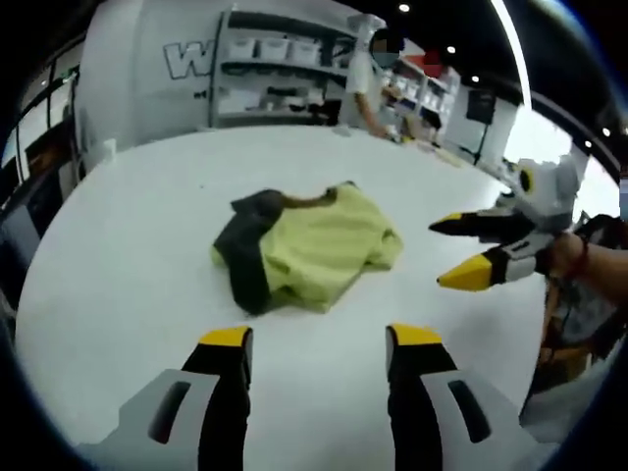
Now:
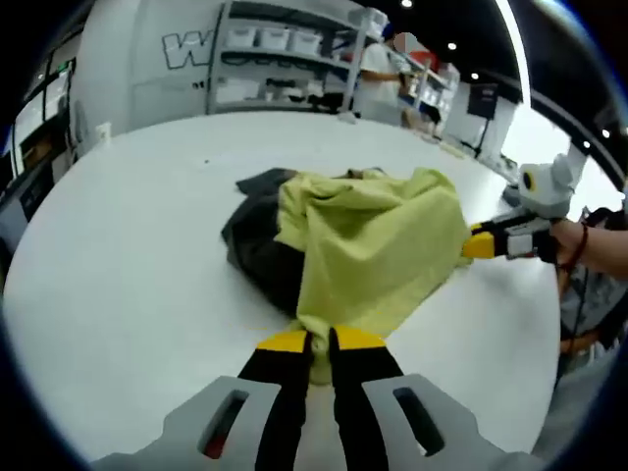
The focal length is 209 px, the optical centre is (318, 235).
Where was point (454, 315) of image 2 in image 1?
hidden
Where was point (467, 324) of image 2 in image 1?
hidden
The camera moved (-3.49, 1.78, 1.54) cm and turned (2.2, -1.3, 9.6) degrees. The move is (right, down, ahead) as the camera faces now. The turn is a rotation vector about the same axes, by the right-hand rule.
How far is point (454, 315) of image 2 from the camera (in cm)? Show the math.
Same point in image 1: hidden, so can't triangulate
Estimated depth ≈ 15.9 cm
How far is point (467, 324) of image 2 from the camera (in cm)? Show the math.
Same point in image 1: hidden, so can't triangulate
Estimated depth ≈ 14.8 cm
